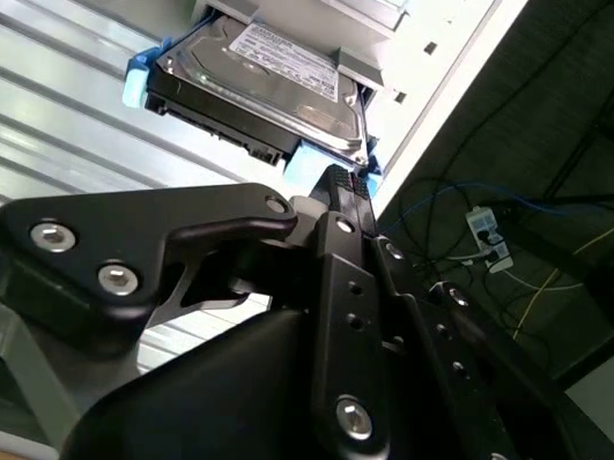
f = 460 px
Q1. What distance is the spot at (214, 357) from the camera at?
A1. 7.3 cm or so.

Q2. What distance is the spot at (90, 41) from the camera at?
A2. 33.1 cm or so.

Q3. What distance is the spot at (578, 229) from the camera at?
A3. 133.2 cm or so.

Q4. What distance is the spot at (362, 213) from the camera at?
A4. 15.1 cm or so.

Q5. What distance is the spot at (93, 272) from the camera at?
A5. 7.1 cm or so.

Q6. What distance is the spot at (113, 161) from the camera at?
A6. 38.5 cm or so.

